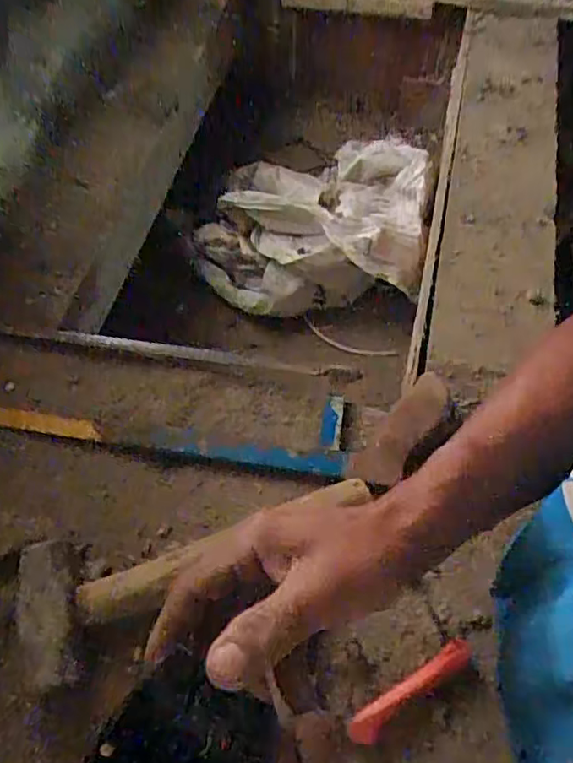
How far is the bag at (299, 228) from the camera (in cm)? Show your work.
Edges: (191, 234), (428, 234)
Actual span ≈ 32.2 cm
Span in pixels = 428 − 191 = 237 px
Focal length ≈ 580 px
Depth = focal length × actual span ÷ span in pixels = 580 × 32.2 ÷ 237 = 78.8 cm
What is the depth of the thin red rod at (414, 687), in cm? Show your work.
Edges: (350, 739), (467, 643)
Actual span ≈ 10.3 cm
Span in pixels = √((467 − 350)² + (739 − 643)²) = 151 px
Depth = focal length × actual span ÷ span in pixels = 580 × 10.3 ÷ 151 = 39.6 cm
